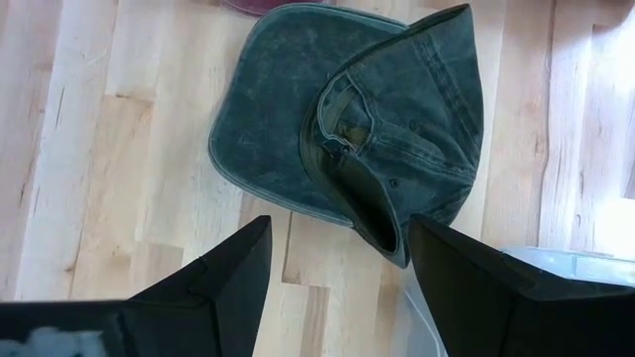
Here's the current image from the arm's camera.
**Find the depth of the dark green hat at pixel (298, 129).**
0.278 m

**closer to camera: the surface at (470, 226) or the surface at (456, 23)?**
The surface at (456, 23)

**Depth to the surface at (93, 236), please.**
0.277 m

**Does the surface at (367, 172) sit beyond the 0.3 m mark from the camera? Answer yes or no.**
No

**So how far is the dark green hat at pixel (298, 129) from the surface at (264, 271)?**
0.197 m

**How far would I have to move to get from the surface at (367, 172) to the surface at (332, 88) in a straight line?**
0.077 m

**is the surface at (332, 88) behind the surface at (264, 271) depth-wise
Answer yes or no.**
Yes

